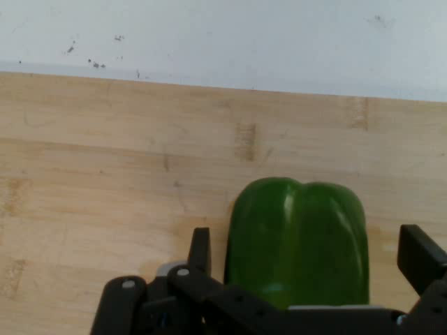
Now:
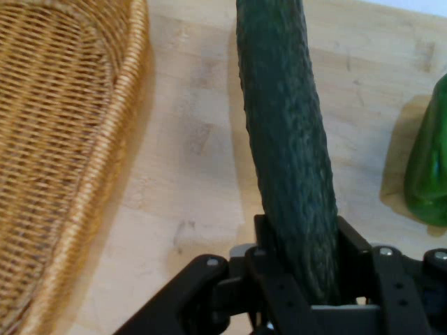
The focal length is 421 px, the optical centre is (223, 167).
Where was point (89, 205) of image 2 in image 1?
out of view
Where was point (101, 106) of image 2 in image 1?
out of view
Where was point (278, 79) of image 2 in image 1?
out of view
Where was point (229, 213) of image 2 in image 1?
out of view
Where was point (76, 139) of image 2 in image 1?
out of view
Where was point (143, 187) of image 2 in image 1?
out of view
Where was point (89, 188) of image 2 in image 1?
out of view
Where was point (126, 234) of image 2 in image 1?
out of view
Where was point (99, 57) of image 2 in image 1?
out of view
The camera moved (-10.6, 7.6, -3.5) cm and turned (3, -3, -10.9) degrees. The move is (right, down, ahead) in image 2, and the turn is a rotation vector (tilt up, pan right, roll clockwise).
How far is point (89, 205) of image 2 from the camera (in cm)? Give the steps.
Match in image 1: out of view, so can't triangulate
Depth ≈ 20.8 cm
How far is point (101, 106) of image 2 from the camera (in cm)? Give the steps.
Match in image 1: out of view, so can't triangulate
Depth ≈ 30.0 cm
